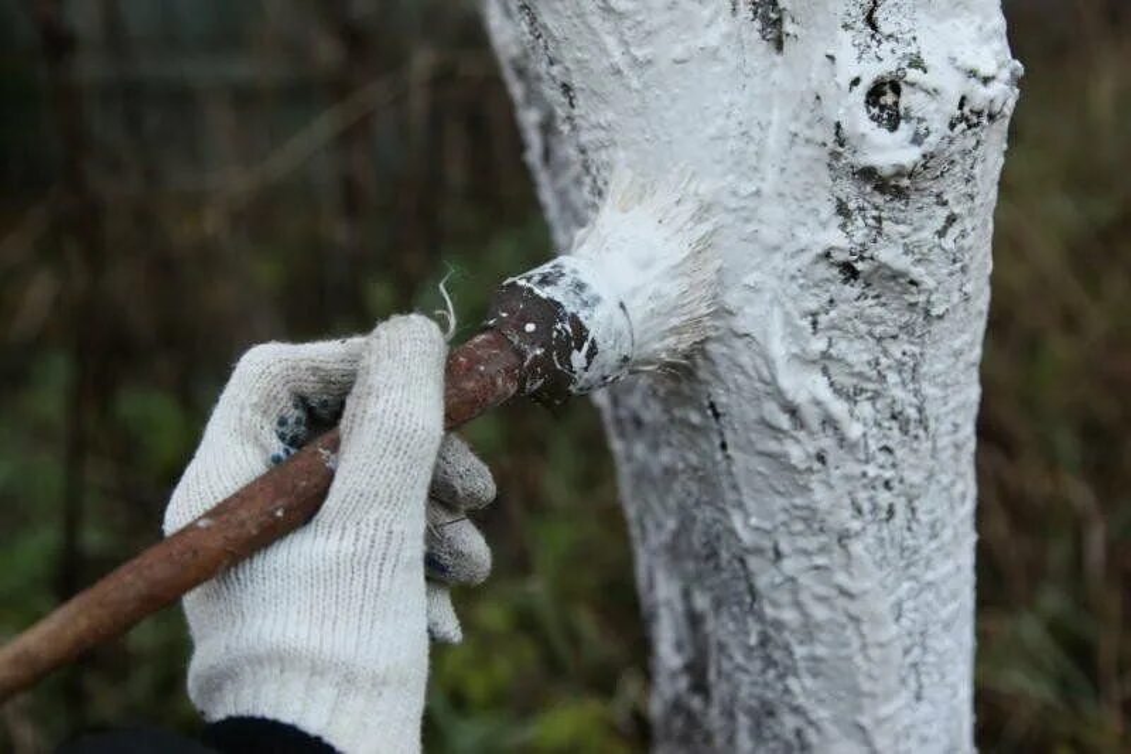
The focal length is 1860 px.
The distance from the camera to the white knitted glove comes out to 67.8 centimeters.
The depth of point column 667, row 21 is 72.3 centimeters.
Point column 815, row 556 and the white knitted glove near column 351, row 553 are 21.9 centimeters apart.
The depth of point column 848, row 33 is 69.9 centimeters.
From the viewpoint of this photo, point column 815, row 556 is 79.5 centimeters away.
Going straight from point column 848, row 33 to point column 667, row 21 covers 7.1 centimeters.
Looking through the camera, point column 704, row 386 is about 77.6 centimeters away.
